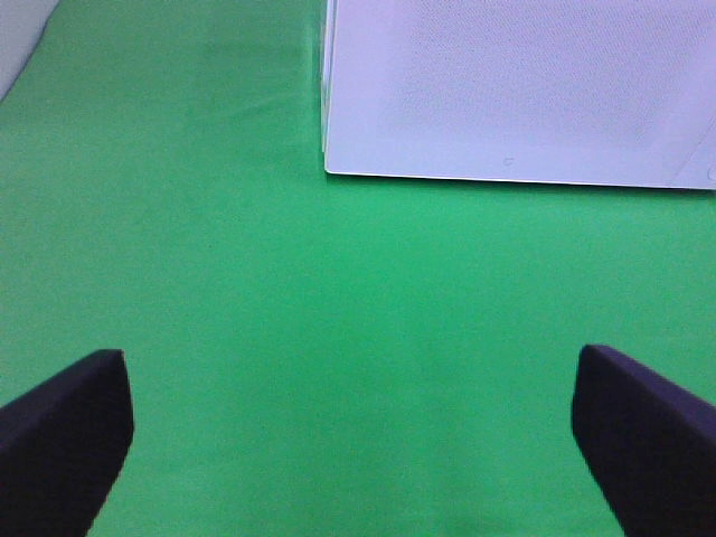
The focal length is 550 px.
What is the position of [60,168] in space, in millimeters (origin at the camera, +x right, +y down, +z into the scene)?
(-269, -69, 508)

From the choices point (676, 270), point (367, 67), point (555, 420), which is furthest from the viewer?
point (676, 270)

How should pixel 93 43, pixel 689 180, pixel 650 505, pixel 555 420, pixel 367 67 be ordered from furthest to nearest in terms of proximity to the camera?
pixel 93 43
pixel 689 180
pixel 367 67
pixel 555 420
pixel 650 505

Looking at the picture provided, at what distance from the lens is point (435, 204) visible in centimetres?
51.7

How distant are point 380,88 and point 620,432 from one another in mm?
386

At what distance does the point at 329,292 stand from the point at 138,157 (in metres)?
0.236

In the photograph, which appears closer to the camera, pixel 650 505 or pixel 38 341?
pixel 650 505

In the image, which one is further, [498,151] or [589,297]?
[498,151]

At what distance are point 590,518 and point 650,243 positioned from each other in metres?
0.262

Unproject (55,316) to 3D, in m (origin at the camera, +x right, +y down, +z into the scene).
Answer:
(-0.221, 0.053, 0.410)

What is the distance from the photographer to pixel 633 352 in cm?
43.1

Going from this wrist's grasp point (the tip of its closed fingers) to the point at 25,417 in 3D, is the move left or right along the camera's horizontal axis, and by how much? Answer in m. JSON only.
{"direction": "left", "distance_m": 0.052}

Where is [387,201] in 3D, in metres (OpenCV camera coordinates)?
(0.030, -0.039, 0.514)

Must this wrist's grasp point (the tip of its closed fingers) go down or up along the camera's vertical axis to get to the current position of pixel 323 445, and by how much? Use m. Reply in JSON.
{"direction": "down", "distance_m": 0.101}

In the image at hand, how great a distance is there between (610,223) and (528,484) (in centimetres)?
26.8

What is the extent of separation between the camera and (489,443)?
37.6 centimetres

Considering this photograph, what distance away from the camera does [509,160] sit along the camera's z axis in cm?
51.3

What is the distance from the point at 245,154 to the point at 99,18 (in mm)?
305

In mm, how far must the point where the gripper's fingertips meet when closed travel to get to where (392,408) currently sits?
278

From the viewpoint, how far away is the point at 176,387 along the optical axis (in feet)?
1.254

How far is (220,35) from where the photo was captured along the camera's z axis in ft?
2.208

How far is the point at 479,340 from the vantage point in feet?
1.399

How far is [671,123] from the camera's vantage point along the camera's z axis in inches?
19.17

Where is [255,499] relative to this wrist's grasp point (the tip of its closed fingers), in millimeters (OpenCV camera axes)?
(-61, 125, 220)

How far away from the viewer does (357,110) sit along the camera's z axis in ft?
1.515

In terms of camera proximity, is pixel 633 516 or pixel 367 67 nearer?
pixel 633 516

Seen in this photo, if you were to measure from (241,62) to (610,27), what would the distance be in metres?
0.394
